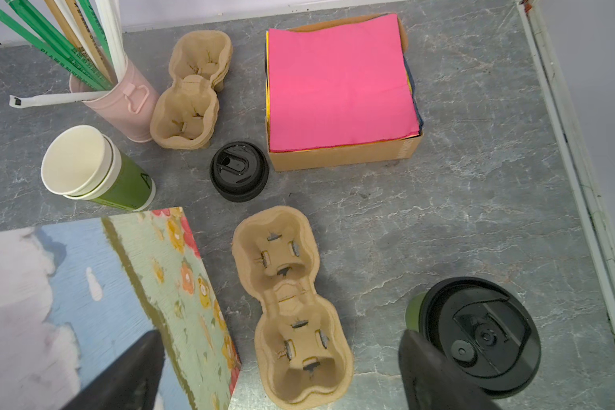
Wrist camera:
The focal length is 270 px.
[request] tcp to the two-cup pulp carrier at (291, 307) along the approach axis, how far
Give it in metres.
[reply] Roughly 0.168 metres.
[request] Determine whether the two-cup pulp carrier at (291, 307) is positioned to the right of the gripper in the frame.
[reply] Yes.
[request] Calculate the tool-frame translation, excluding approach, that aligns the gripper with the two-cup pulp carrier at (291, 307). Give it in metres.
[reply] 0.016 metres to the right / 0.172 metres down.
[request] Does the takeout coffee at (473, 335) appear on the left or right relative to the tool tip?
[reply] Right.
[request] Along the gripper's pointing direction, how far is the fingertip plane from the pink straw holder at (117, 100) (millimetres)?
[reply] Roughly 345 millimetres.
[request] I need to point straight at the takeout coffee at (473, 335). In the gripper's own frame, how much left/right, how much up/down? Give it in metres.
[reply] 0.159 metres to the right / 0.109 metres down.
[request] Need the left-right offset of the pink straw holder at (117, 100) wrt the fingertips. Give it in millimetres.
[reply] 232 millimetres to the left.
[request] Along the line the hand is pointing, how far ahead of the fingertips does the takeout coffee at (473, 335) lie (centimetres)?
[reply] Roughly 8.3 centimetres.
